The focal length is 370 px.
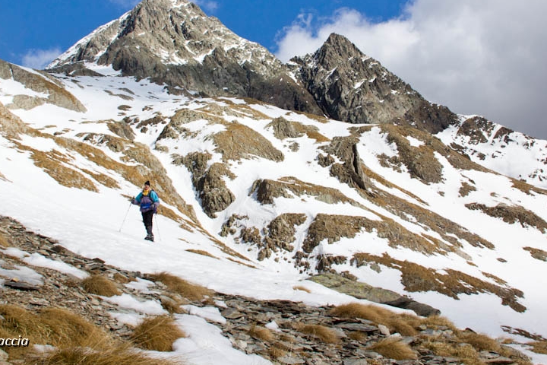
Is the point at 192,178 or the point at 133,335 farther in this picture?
the point at 192,178

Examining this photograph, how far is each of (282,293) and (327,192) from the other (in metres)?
50.0

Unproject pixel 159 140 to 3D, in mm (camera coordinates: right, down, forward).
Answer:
(-23752, -8906, 77387)

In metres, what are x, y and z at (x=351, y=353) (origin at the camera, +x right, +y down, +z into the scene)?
(1.70, 3.70, 8.42)

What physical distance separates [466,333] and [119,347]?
11.1 meters

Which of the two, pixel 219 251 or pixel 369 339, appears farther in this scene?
pixel 219 251

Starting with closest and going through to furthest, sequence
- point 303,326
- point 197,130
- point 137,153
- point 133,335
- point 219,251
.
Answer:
point 133,335, point 303,326, point 219,251, point 137,153, point 197,130

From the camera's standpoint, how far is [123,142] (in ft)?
214

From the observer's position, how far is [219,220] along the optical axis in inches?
2280

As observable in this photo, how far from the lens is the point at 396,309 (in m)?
15.1

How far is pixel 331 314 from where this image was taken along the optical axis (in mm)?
11773

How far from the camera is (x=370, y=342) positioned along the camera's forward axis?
955cm

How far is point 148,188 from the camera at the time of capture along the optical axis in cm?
2123

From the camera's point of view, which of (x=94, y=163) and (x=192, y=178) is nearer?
(x=94, y=163)

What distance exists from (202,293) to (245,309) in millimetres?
1354

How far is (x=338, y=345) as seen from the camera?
8.85 m

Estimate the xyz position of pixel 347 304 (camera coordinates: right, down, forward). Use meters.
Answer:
(2.38, 3.88, 12.26)

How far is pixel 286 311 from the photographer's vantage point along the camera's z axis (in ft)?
37.4

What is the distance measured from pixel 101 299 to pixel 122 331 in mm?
1779

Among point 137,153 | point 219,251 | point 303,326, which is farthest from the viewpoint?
point 137,153

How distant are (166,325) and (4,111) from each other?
162 ft

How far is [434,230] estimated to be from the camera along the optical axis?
71.9 metres

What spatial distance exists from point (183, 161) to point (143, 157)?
8867 mm
